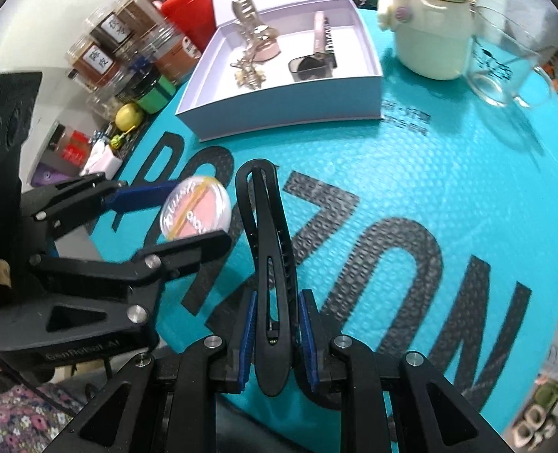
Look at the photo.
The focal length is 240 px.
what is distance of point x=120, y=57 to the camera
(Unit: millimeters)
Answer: ~282mm
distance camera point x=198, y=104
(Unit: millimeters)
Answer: ~267mm
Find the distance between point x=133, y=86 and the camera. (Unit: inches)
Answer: ~11.8in
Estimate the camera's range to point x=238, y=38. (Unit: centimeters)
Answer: ~31.3cm
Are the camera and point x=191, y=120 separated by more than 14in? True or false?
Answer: False
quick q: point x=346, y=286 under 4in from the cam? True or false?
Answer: False
